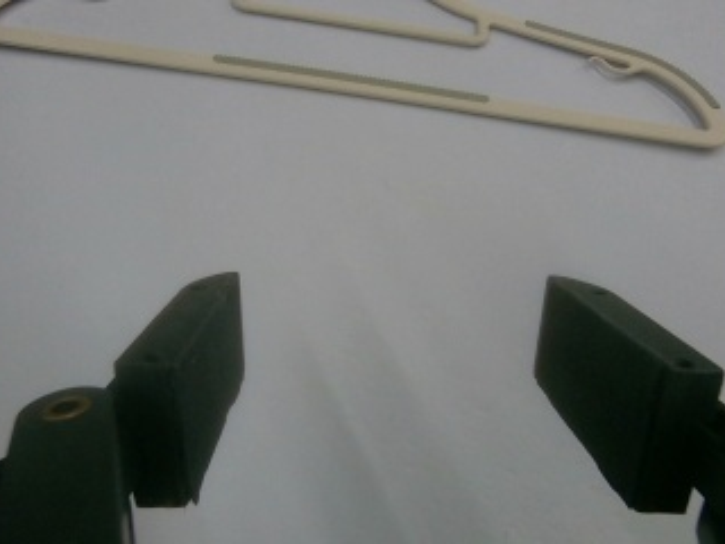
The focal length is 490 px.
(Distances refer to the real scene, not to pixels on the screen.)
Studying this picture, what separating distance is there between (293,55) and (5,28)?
15.4cm

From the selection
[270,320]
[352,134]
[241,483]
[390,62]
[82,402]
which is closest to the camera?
[82,402]

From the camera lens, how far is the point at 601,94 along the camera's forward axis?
11.37 inches

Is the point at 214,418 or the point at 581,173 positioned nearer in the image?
the point at 214,418

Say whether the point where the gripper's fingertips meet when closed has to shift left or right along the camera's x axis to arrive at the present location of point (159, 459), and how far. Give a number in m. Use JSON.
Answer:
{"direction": "left", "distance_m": 0.034}

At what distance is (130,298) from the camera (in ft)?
0.635

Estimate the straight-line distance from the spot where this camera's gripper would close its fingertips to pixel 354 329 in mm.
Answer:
88

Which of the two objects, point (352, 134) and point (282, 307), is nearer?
point (282, 307)

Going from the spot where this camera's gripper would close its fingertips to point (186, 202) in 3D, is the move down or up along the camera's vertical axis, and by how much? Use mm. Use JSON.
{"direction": "up", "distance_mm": 38}

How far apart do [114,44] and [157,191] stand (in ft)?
0.338

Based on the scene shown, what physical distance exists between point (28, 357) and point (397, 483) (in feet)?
0.469

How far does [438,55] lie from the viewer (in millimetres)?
288

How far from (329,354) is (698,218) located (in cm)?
19.9

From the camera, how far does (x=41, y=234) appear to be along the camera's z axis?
0.665 feet

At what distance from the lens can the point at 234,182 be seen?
0.743 feet

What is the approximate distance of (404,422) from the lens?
182mm

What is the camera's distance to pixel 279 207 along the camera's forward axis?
0.223 metres

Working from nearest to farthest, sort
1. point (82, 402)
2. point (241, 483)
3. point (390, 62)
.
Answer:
point (82, 402) < point (241, 483) < point (390, 62)

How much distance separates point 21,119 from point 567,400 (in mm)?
264

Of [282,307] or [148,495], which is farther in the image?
[282,307]

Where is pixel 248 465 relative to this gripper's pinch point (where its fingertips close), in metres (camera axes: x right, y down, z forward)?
(-0.045, 0.061, 0.056)

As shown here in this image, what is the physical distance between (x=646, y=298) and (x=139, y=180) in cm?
23.5

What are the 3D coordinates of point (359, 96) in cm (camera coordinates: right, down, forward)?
(-0.2, -9.4, 26.4)

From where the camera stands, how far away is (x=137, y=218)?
21.1 cm

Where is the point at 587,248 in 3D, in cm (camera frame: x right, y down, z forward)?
(10.5, -1.1, 23.2)

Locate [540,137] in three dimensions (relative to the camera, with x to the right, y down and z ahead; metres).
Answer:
(0.095, -0.072, 0.265)

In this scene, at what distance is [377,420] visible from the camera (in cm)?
18.1
